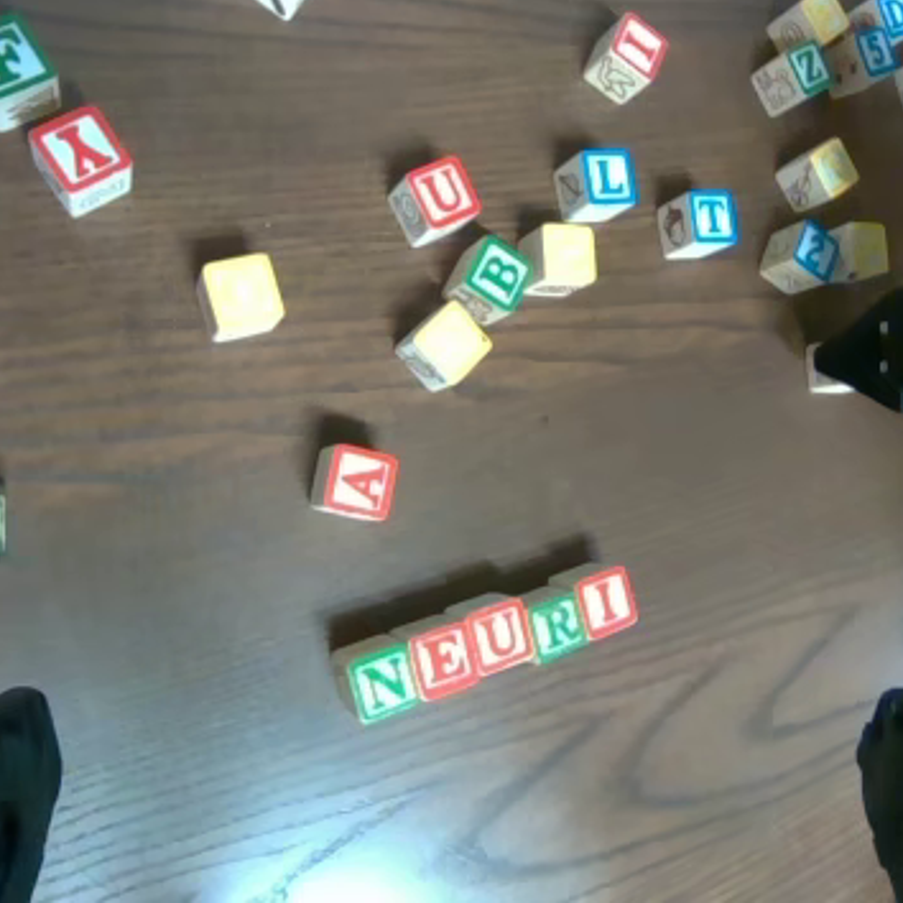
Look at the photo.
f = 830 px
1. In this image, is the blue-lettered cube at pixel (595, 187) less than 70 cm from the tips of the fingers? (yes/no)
Yes
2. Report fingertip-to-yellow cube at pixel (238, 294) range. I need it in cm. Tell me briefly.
About 30.1 cm from the yellow cube at pixel (238, 294).
